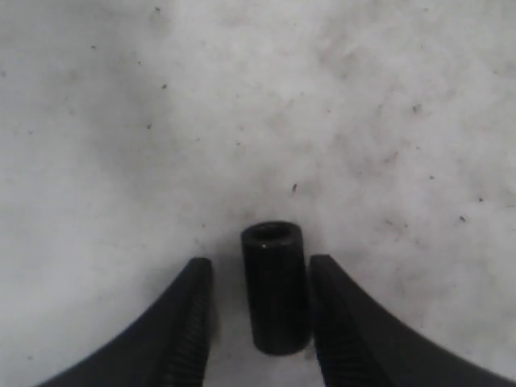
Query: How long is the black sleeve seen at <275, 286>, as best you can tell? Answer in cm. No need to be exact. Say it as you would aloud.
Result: Four centimetres.
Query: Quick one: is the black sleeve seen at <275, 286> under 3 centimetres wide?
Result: Yes.
